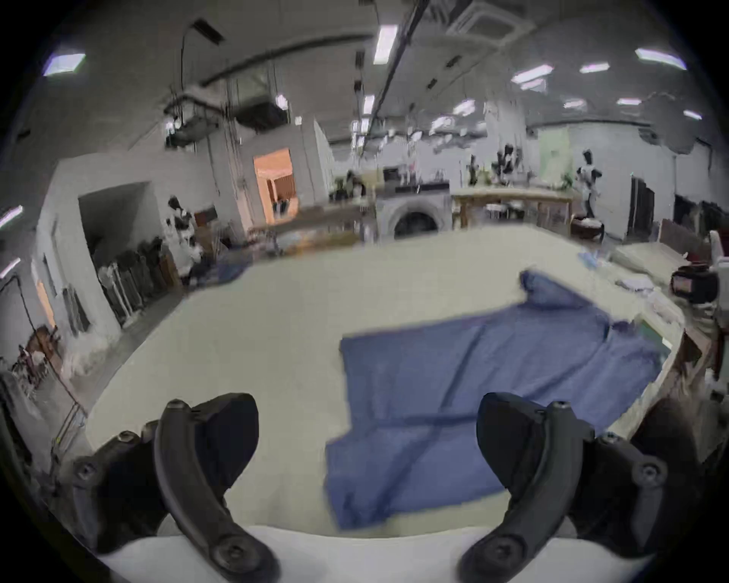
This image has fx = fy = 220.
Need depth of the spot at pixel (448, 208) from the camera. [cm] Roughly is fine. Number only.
148
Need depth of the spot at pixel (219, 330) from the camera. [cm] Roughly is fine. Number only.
54
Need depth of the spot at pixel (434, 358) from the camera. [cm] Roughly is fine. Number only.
35
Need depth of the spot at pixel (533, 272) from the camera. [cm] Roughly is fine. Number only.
48
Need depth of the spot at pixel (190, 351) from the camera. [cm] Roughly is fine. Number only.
46
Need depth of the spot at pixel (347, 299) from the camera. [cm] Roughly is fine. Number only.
61
